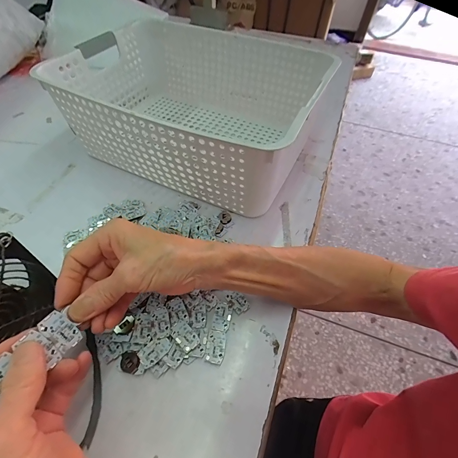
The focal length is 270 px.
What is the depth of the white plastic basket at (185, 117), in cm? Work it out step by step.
Endpoints: (35, 66), (295, 164)
Actual span ≈ 42.2 cm
Apparent span = √((295 - 35)² + (164 - 66)²) = 278 px
Depth = focal length · actual span / apparent span = 270 · 42.2 / 278 = 41.0 cm
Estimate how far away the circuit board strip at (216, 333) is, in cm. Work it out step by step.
Endpoints: (224, 302), (212, 363)
Actual span ≈ 6.3 cm
Apparent span = √((224 - 212)² + (363 - 302)²) = 62 px
Depth = focal length · actual span / apparent span = 270 · 6.3 / 62 = 27.4 cm
